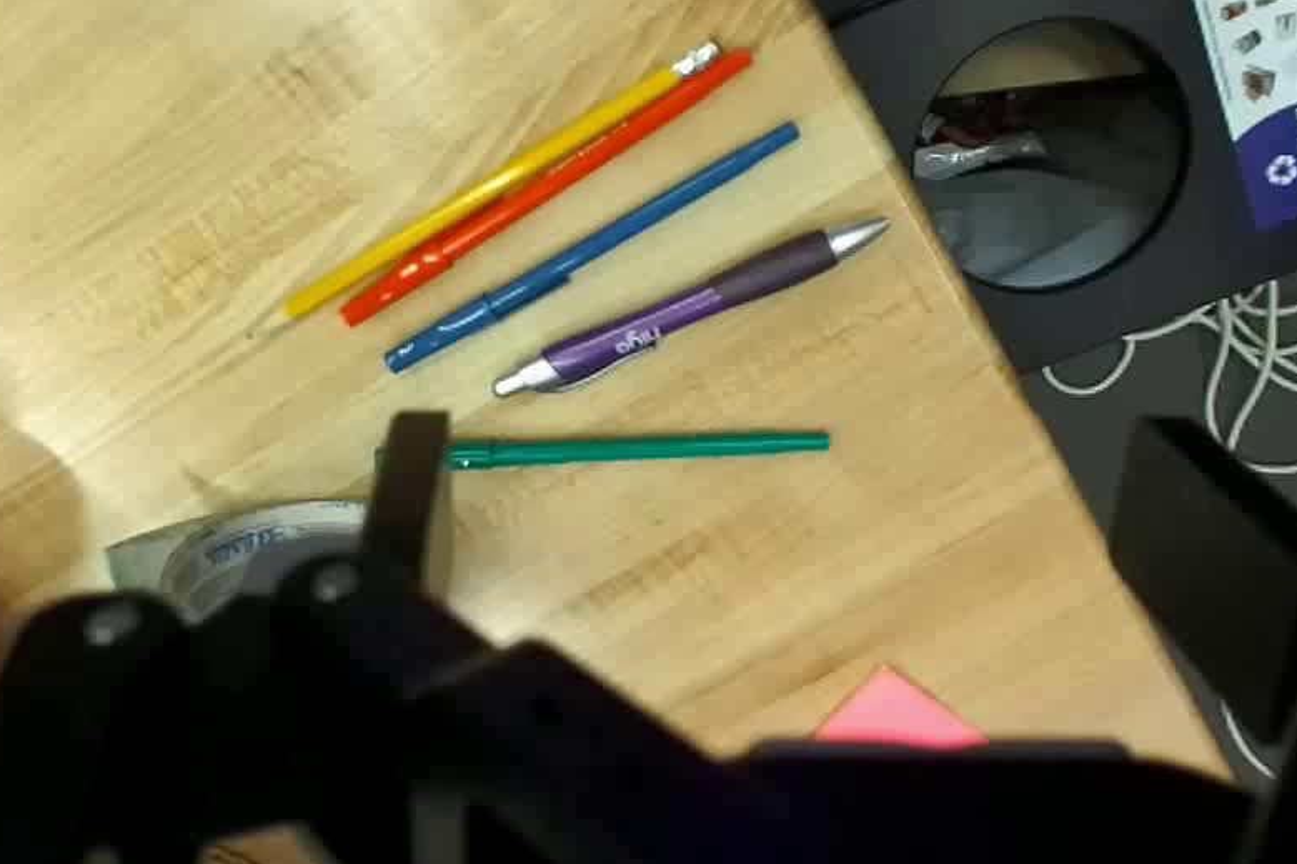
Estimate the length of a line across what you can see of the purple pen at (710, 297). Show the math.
Physical span: about 13.6 cm
Endpoints: (497, 395), (883, 219)
Apparent span = sqrt((883 - 497)^2 + (395 - 219)^2) = 424 px
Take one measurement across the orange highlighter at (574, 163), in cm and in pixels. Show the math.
Physical span: about 15.2 cm
Endpoints: (342, 317), (746, 50)
Apparent span = sqrt((746 - 342)^2 + (317 - 50)^2) = 484 px
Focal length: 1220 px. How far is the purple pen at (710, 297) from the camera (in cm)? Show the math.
Distance from the camera = focal length * physical span / apparent span = 1220 * 13.6 / 424 = 39.1 cm
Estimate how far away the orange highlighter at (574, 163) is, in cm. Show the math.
Distance from the camera = focal length * physical span / apparent span = 1220 * 15.2 / 484 = 38.3 cm
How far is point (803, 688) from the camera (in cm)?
44.9
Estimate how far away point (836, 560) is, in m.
0.432
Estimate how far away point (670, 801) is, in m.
0.080
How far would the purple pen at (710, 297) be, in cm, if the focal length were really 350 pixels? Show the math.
Distance from the camera = focal length * physical span / apparent span = 350 * 13.6 / 424 = 11.2 cm
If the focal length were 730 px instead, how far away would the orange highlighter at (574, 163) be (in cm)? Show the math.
Distance from the camera = focal length * physical span / apparent span = 730 * 15.2 / 484 = 22.9 cm
